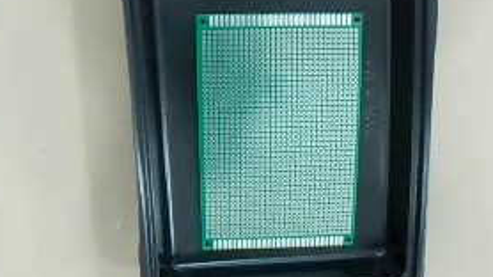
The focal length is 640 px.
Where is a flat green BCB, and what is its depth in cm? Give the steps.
Pixel: (281, 130)
Endpoints: (279, 12), (283, 247)
Size in pixels = sqrt((283 - 279)^2 + (247 - 12)^2) = 235 px
True size ≈ 11.9 cm
Distance = focal length * true size / size in pixels = 640 * 11.9 / 235 = 32.4 cm
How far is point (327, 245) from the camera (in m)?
0.326
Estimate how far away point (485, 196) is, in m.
0.319
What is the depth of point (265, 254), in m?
0.328
